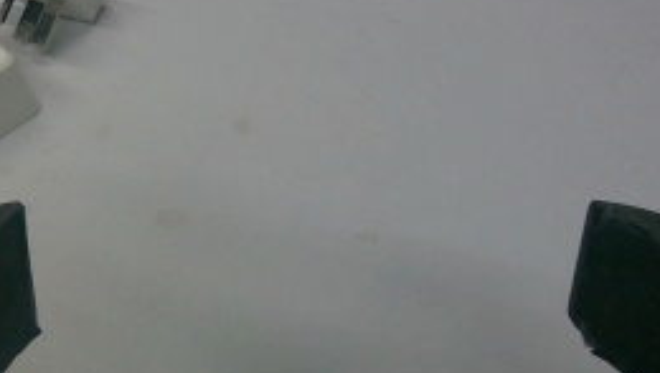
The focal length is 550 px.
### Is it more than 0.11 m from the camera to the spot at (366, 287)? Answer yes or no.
yes

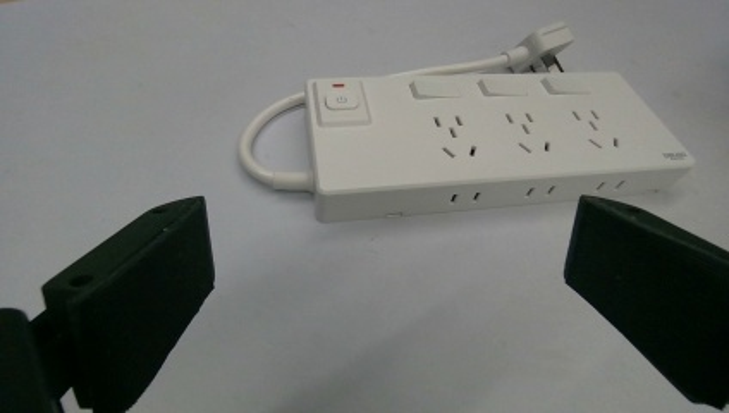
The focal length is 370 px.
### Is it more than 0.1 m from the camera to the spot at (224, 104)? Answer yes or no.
yes

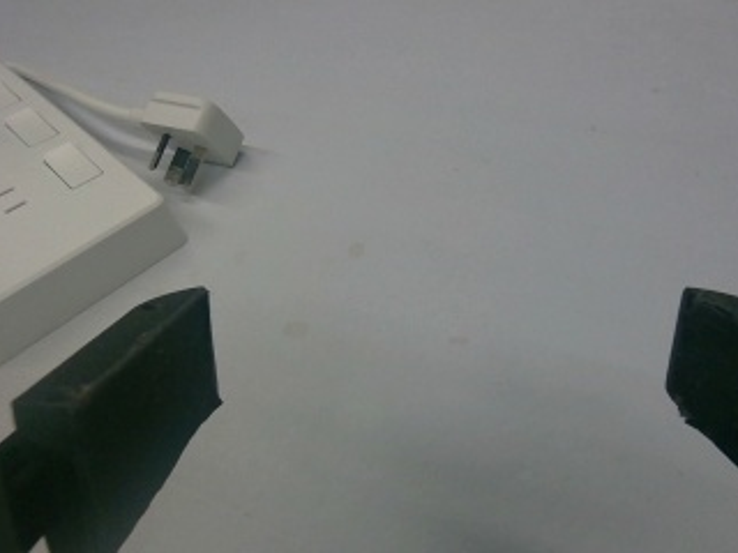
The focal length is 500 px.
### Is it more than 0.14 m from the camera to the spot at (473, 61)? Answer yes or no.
yes

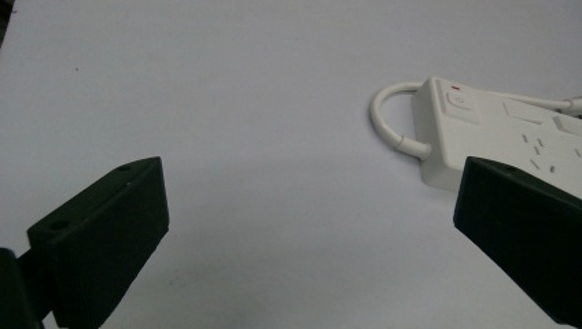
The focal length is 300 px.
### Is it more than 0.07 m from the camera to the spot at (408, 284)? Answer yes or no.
yes

